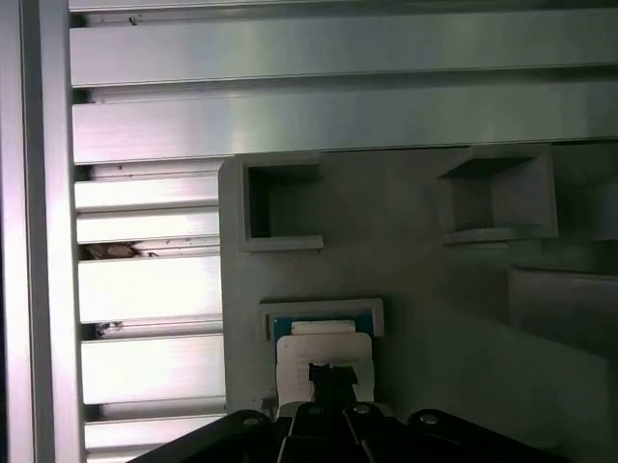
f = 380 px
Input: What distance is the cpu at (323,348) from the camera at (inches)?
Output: 6.7 in
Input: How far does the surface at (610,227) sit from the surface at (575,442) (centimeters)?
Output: 10.8 cm
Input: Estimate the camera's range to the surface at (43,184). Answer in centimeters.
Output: 19.2 cm
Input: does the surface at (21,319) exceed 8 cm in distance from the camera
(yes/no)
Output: Yes
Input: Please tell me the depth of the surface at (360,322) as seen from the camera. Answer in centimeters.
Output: 17.4 cm
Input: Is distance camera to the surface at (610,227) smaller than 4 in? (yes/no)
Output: No
